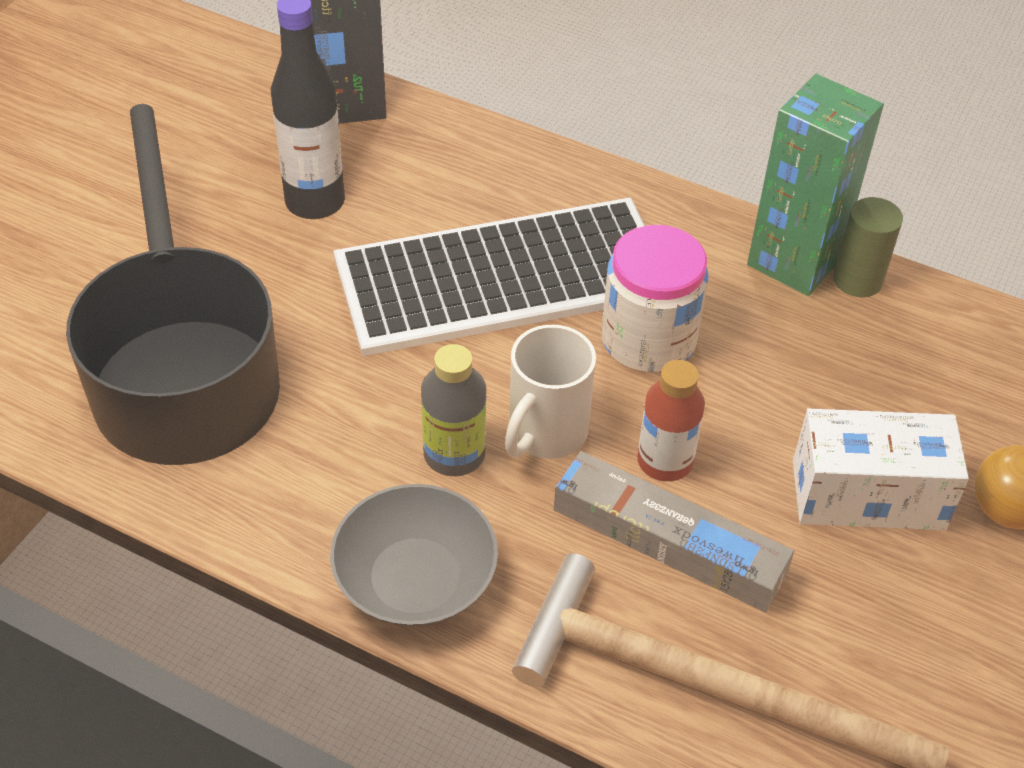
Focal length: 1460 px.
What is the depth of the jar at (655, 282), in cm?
130.0
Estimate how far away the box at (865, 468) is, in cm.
119.1
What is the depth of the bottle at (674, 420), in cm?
115.8
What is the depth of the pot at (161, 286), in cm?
123.9
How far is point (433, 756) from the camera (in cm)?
189.5
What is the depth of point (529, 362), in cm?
125.6
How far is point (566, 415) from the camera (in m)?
1.22
